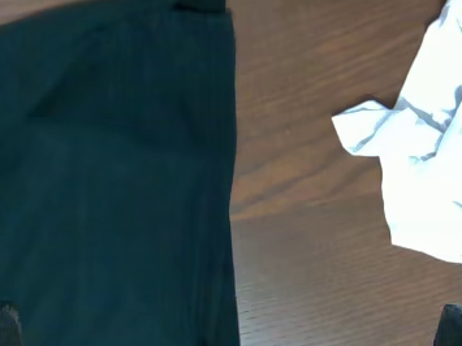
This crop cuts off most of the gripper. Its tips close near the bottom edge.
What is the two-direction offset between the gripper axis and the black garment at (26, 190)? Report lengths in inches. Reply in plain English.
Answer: It's 6.5 inches left and 3.0 inches down in the gripper's frame.
